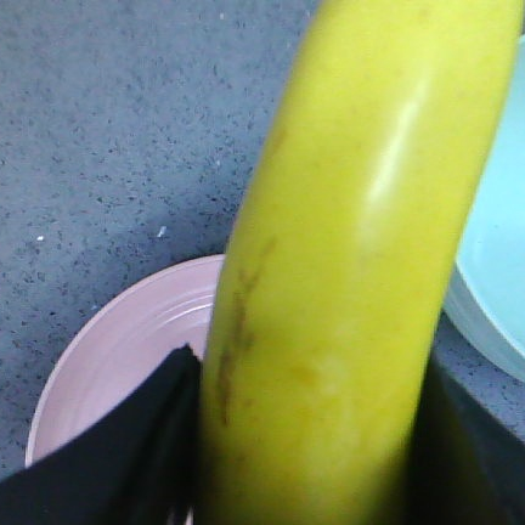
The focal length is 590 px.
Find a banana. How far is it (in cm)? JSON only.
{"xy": [340, 254], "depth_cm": 8.7}
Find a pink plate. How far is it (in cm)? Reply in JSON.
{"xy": [159, 315], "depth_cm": 30.4}
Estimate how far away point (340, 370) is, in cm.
8.8
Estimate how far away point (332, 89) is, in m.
0.090
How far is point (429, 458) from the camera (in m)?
0.097
